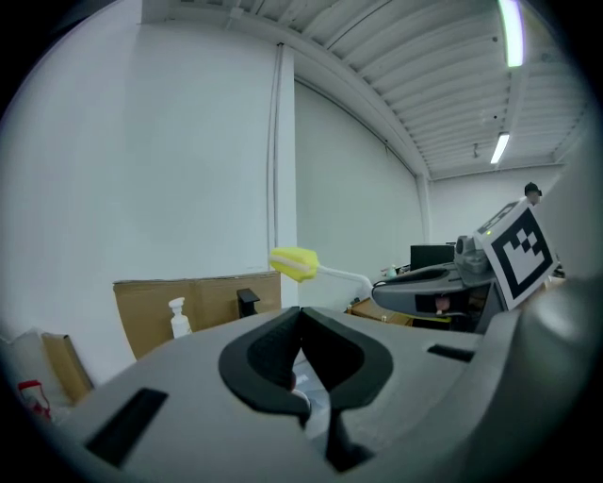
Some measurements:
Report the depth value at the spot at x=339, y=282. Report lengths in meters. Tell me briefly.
It's 1.078 m away.
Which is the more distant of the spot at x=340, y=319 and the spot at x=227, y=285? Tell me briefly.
The more distant is the spot at x=227, y=285.
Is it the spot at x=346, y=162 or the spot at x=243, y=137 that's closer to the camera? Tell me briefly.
Should be the spot at x=243, y=137.
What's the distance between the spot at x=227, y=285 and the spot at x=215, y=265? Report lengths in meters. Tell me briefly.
The distance is about 0.085 m.
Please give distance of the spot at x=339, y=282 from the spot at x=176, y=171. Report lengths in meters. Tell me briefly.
Around 1.181 m.
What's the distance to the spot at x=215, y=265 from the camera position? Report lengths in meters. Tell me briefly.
Somewhere near 0.464 m.
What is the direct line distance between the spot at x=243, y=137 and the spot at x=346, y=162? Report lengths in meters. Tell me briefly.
Close to 1.027 m.
